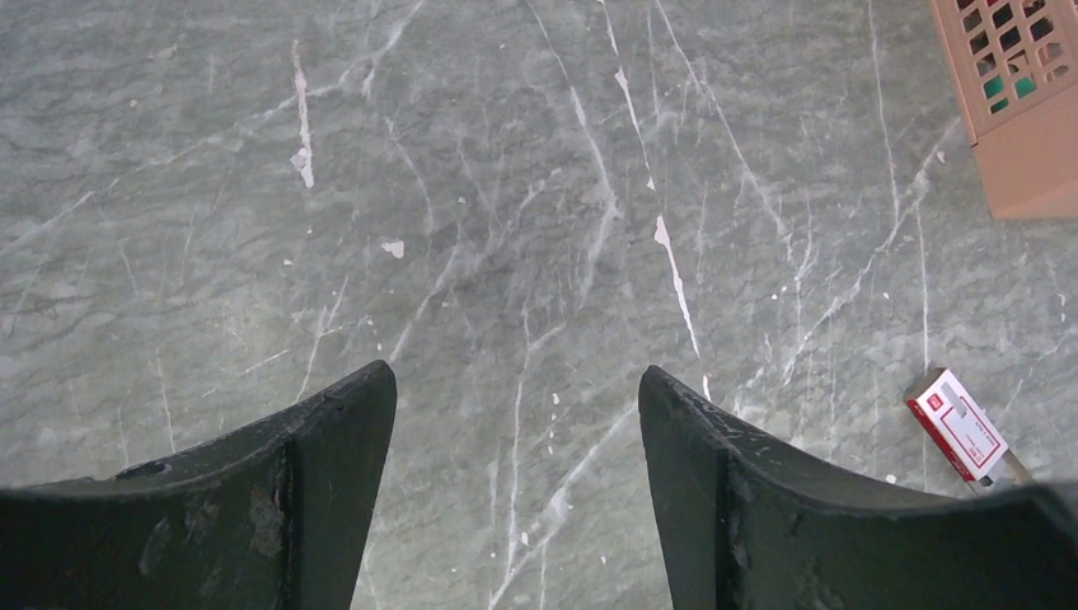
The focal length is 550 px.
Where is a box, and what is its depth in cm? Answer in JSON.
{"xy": [948, 413], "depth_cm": 37.5}
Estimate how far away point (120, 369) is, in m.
0.297
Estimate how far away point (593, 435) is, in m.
0.338
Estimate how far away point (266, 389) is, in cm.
30.9
